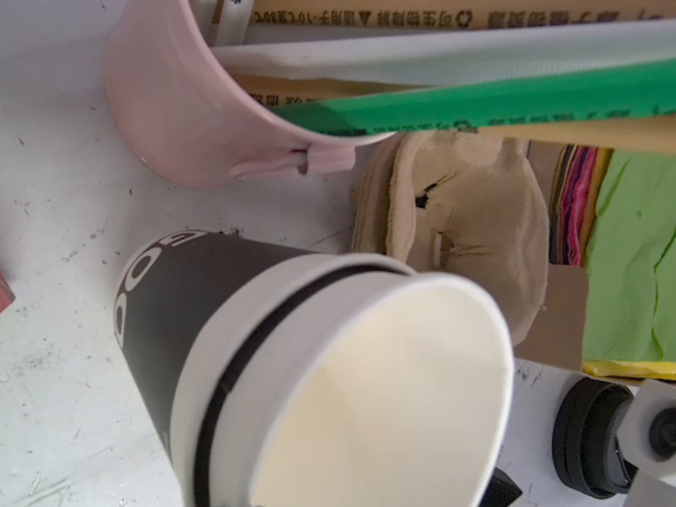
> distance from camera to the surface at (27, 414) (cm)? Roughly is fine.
18
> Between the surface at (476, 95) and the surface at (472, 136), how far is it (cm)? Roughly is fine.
13
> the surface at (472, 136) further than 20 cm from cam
yes
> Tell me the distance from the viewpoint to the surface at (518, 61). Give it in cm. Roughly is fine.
12
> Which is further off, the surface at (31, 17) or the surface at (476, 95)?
surface at (31, 17)
